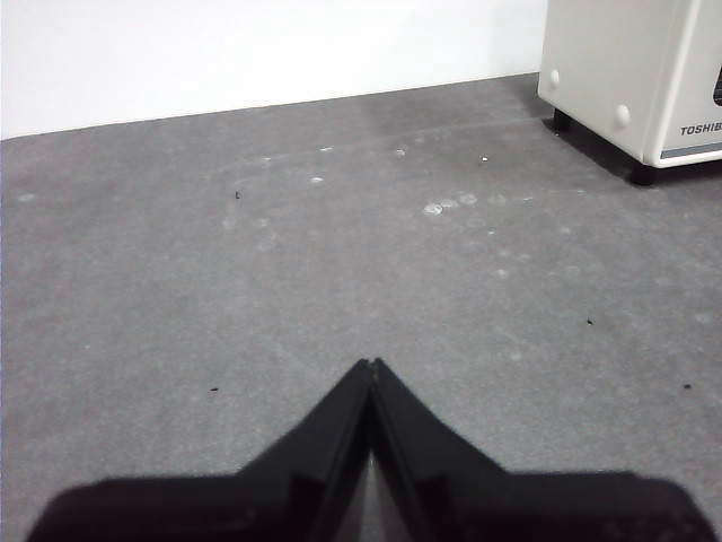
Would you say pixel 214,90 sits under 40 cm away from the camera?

Nope

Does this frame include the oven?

Yep

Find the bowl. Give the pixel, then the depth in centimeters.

This image doesn't seem to have a bowl in it.

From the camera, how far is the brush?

The camera can't see the brush from here.

